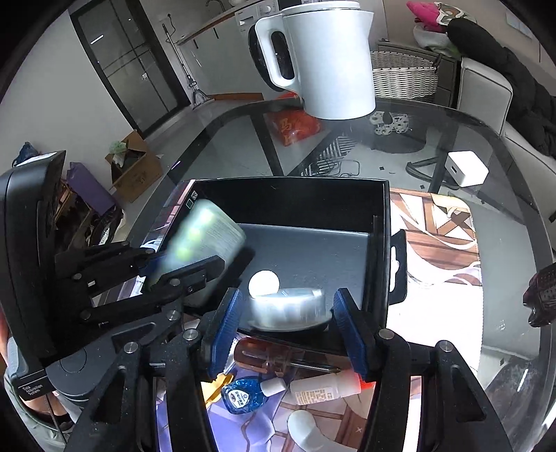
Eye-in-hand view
The camera is separated from point (401, 96) by five hundred ninety-one millimetres.
Of point (142, 143) and point (165, 193), the one farther from the camera is point (142, 143).
The photo places point (332, 405) at a depth of one hundred thirty millimetres.
Along the camera's viewing axis, point (190, 250) is one hundred forty-nine millimetres out.
In the real scene, point (165, 193) and point (216, 243) are separated by two hundred fifty-eight millimetres, point to point.
Along the camera's viewing axis, point (216, 243) is one hundred sixty-one millimetres out.
The depth at point (255, 280) is one hundred eighty-seven millimetres.
